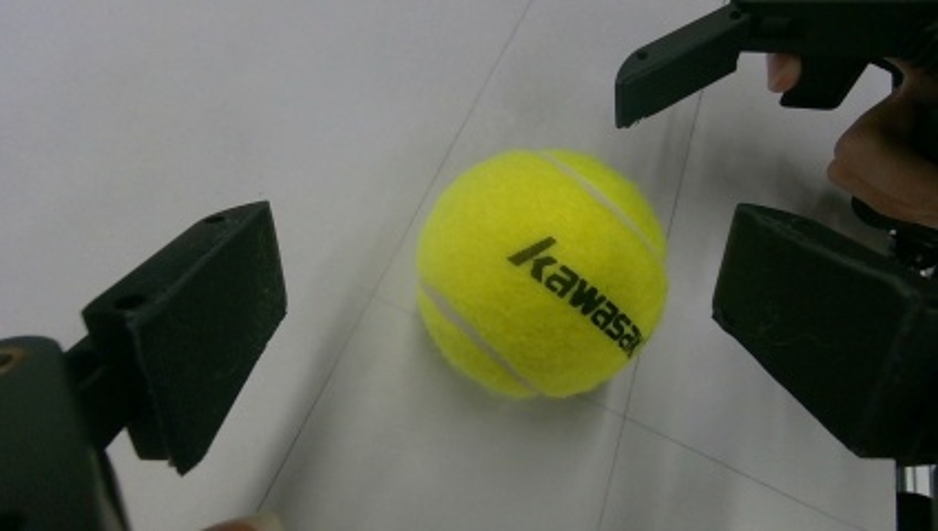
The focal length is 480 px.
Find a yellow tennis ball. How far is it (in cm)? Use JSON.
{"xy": [543, 290], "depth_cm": 10.2}
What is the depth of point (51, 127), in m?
0.147
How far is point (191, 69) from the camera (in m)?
0.167
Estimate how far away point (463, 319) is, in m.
0.111
